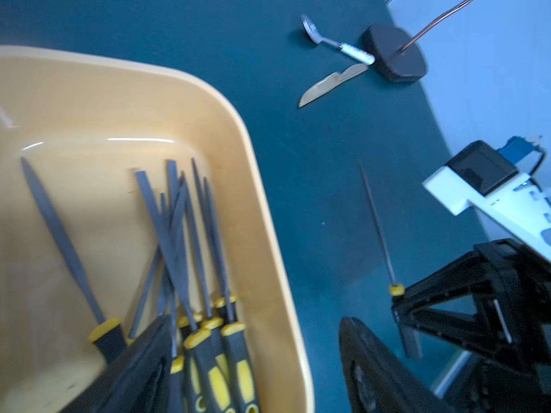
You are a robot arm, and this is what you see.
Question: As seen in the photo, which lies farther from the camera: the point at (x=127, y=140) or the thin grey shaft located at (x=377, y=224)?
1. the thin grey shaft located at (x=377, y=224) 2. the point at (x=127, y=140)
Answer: 1. the thin grey shaft located at (x=377, y=224)

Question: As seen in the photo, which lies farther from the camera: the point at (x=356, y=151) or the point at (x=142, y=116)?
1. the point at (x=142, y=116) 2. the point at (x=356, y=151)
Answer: 2. the point at (x=356, y=151)

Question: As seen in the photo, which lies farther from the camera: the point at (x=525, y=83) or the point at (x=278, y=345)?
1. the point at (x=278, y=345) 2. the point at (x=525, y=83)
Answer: 2. the point at (x=525, y=83)

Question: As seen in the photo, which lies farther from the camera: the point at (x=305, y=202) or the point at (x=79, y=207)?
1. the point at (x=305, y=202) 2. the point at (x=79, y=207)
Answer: 1. the point at (x=305, y=202)

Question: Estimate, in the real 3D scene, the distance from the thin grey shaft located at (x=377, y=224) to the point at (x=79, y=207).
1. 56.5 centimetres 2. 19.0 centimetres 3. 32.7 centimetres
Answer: 3. 32.7 centimetres

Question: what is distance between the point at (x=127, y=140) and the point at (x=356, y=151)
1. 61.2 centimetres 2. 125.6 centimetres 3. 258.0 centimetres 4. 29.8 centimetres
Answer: 4. 29.8 centimetres

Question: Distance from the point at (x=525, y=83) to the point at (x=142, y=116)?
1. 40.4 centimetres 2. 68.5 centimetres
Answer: 2. 68.5 centimetres

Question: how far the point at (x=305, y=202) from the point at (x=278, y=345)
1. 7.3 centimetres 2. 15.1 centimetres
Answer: 2. 15.1 centimetres

